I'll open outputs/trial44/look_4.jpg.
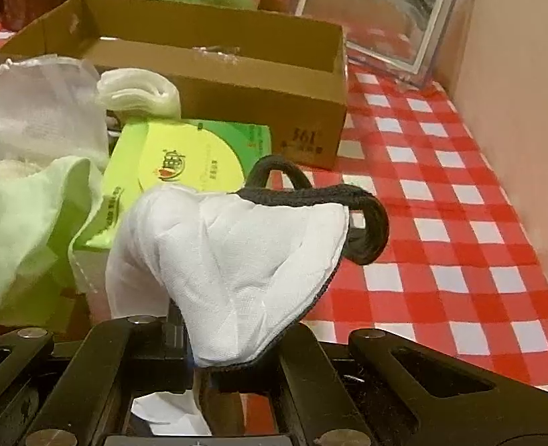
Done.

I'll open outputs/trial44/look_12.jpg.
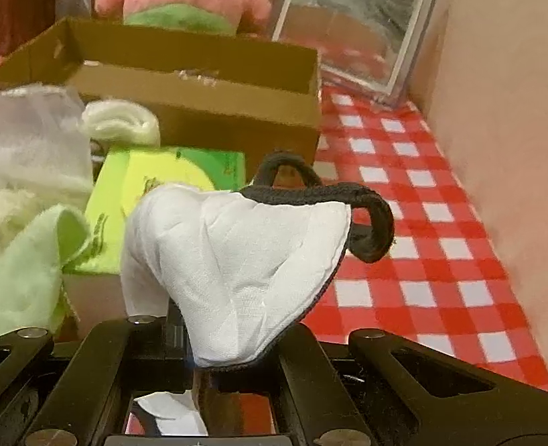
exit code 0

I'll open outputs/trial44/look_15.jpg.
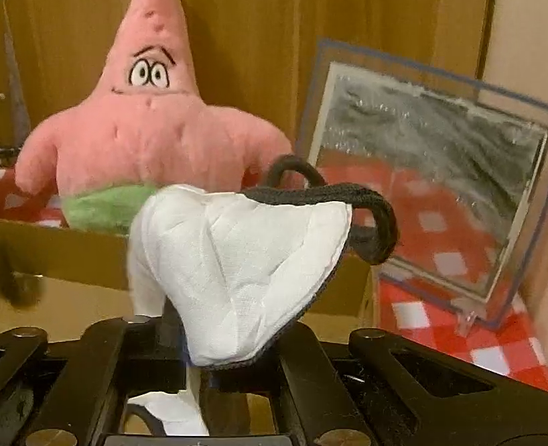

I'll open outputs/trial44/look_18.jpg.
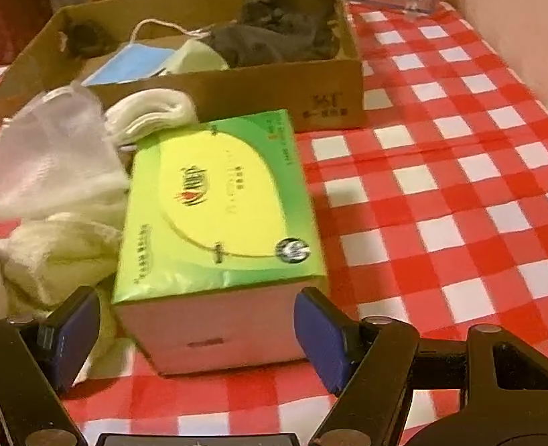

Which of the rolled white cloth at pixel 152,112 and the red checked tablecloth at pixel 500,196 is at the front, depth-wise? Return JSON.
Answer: {"value": "rolled white cloth"}
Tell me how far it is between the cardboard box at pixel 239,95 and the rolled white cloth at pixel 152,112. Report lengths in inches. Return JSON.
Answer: {"value_in": 4}
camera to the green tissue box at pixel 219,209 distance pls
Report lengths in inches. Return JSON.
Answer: {"value_in": 10}
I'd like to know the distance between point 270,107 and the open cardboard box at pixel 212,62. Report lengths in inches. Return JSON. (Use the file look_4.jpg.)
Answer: {"value_in": 8}
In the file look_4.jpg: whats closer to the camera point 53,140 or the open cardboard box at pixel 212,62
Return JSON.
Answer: {"value": "point 53,140"}
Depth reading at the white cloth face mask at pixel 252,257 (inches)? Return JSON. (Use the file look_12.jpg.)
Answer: {"value_in": 3}
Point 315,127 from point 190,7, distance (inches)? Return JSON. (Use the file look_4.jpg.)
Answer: {"value_in": 11}
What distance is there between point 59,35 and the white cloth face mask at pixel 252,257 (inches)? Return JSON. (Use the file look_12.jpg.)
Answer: {"value_in": 24}
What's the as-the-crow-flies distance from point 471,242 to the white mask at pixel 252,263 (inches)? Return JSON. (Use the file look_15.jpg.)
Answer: {"value_in": 13}
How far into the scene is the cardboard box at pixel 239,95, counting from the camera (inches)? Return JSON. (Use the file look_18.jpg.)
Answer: {"value_in": 15}
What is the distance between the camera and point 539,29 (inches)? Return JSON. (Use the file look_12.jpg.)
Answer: {"value_in": 15}
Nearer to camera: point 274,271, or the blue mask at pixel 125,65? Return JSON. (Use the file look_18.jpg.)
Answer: {"value": "point 274,271"}
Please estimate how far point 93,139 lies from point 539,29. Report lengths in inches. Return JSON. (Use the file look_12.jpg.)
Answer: {"value_in": 16}
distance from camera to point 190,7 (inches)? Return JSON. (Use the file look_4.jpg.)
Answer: {"value_in": 22}
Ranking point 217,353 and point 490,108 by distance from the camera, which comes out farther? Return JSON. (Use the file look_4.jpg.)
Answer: {"value": "point 490,108"}
